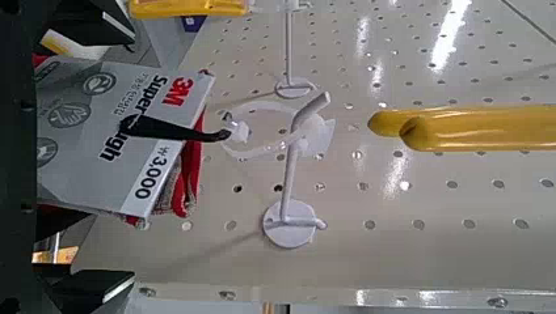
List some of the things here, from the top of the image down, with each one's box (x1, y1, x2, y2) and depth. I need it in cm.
white plastic hook: [274, 0, 316, 99], 27.3 cm
white plastic hook: [262, 92, 333, 249], 17.5 cm
yellow plastic object: [399, 106, 556, 152], 7.9 cm

